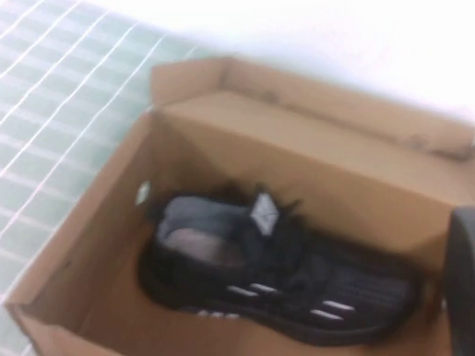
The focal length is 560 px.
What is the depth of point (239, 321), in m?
0.582
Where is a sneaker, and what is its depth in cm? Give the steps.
Location: (218, 258)
Opposite edges: (155, 234), (419, 301)
Size in pixels = sqrt((419 - 155)^2 + (301 - 234)^2) = 272 px
True size: about 29.0 cm
Distance = focal length * true size / size in pixels = 560 * 29.0 / 272 = 59.7 cm
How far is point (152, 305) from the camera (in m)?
0.589
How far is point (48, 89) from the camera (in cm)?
78.8
